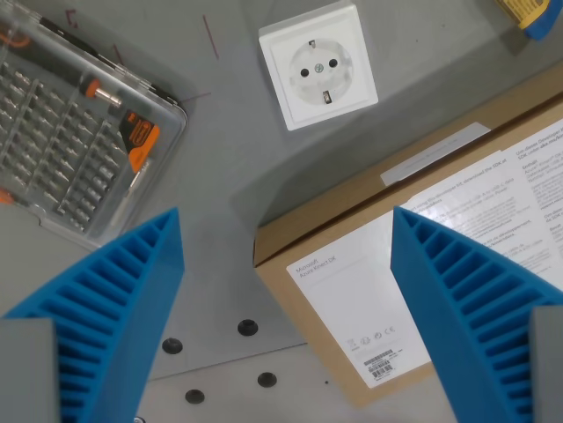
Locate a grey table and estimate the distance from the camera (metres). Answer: [221, 185], 0.41 m
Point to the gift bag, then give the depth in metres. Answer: not found
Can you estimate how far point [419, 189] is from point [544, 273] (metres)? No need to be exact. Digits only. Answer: 0.11
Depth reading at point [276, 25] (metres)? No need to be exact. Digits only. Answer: 0.35
